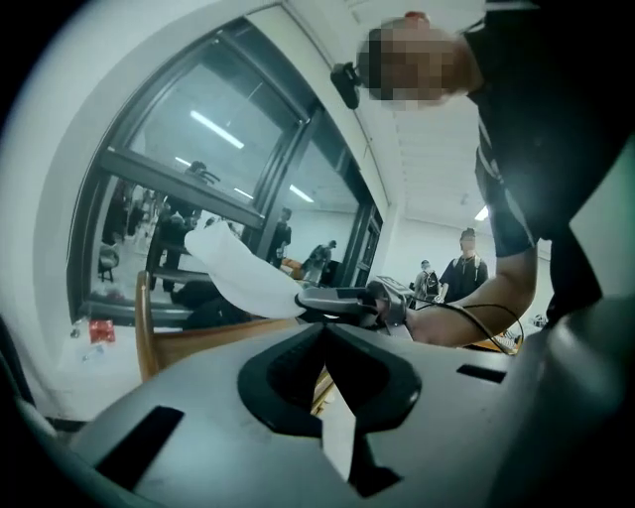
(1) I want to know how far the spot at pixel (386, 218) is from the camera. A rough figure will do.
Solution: About 314 cm
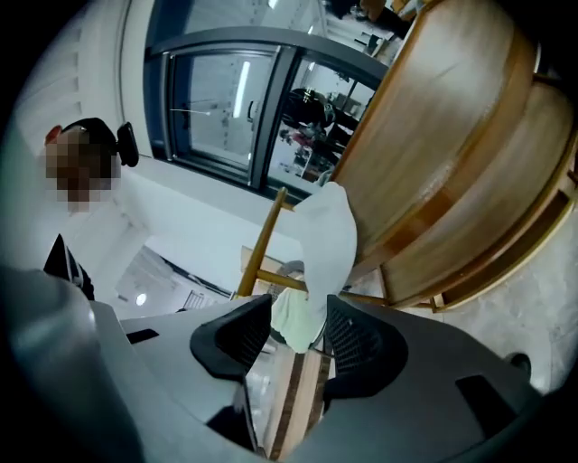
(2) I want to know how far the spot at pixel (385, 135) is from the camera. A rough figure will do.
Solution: About 17 cm
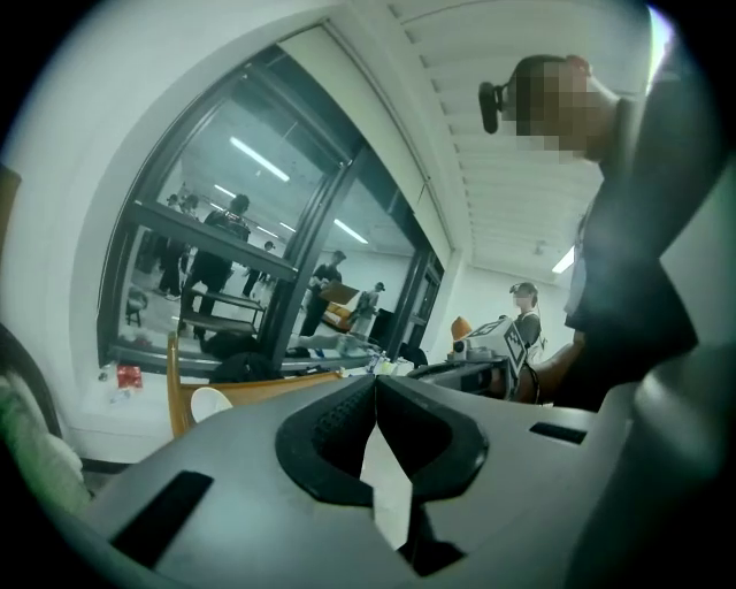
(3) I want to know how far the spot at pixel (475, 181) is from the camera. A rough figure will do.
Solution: About 181 cm
